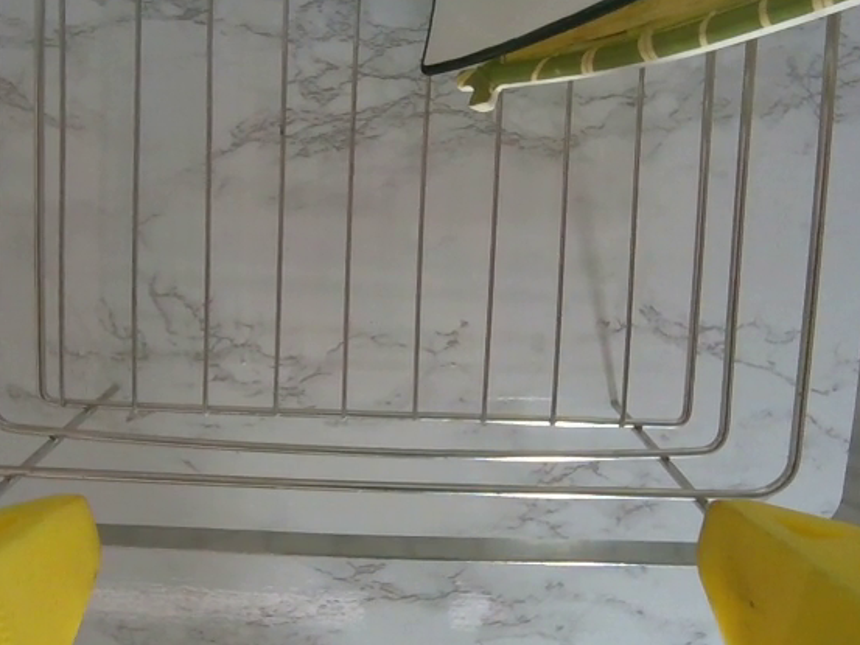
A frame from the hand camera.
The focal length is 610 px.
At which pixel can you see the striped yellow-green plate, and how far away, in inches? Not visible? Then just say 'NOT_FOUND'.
675,38, 7 in
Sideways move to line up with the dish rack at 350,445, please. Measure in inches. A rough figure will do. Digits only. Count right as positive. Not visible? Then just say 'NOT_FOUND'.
-1
